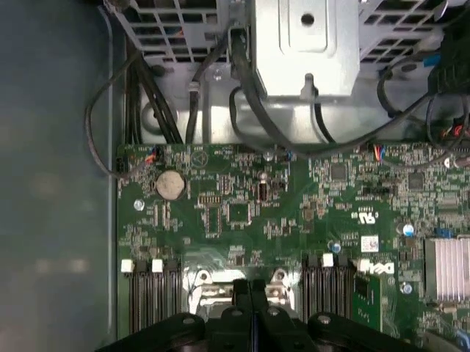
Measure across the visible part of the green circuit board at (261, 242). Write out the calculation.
Actual span: about 22.5 cm
Endpoints: (117, 239), (424, 247)
Span in pixels = sqrt((424 - 117)^2 + (247 - 239)^2) = 307 px
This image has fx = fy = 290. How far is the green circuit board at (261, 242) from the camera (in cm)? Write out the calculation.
Distance from the camera = focal length * actual span / span in pixels = 290 * 22.5 / 307 = 21.3 cm
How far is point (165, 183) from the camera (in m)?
0.206
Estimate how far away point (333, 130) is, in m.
0.228
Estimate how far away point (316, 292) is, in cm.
21.0
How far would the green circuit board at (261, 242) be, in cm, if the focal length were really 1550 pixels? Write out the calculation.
Distance from the camera = focal length * actual span / span in pixels = 1550 * 22.5 / 307 = 113.6 cm
